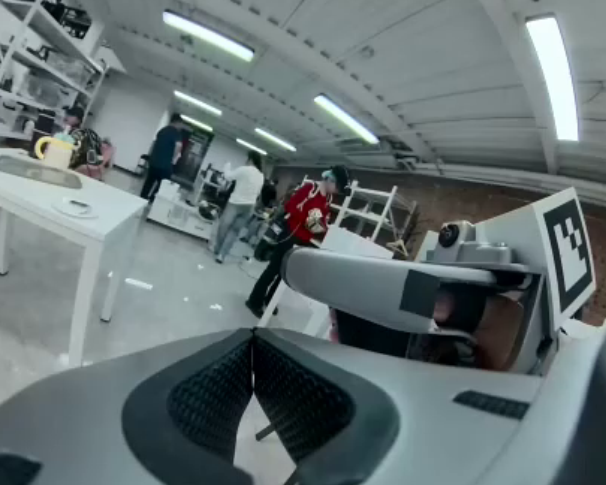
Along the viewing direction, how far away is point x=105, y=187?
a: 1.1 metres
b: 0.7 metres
b
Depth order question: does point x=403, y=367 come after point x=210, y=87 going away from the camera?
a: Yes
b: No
b
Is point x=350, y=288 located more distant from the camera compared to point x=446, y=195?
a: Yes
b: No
b
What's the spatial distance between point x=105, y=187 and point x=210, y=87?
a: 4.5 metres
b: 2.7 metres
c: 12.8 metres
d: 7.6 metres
a
